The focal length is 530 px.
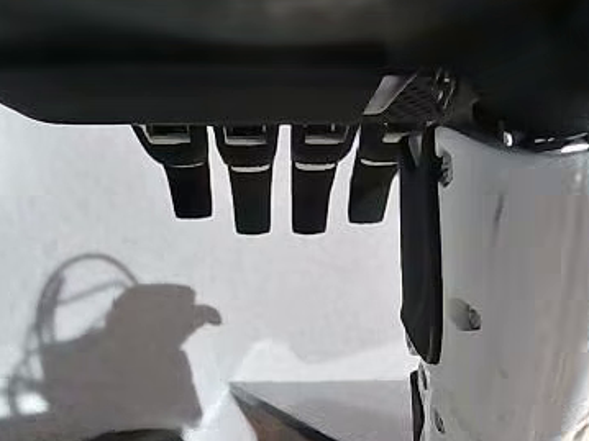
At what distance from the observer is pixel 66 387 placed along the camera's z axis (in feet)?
1.752

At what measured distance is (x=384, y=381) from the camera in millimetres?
635

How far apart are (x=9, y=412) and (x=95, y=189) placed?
25.1 centimetres

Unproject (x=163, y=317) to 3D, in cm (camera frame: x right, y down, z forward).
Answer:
(-14.7, 10.8, 58.4)

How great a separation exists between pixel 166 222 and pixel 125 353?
0.510 ft

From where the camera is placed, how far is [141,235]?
605 millimetres

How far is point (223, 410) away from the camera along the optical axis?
0.575 m

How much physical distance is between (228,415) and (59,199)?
304 mm

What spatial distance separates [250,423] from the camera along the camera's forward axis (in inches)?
22.79

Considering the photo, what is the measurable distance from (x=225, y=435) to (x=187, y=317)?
0.137m

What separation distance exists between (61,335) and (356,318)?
1.107 feet

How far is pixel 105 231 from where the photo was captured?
593 mm

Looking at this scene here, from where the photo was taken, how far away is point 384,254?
687 mm

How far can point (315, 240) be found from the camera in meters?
0.666

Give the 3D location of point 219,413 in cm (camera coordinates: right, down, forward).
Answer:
(-8.4, 21.4, 57.2)

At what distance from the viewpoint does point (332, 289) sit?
654mm

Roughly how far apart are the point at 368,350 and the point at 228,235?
0.220 meters

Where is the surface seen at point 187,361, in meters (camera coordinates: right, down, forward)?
(-0.119, 0.157, 0.578)
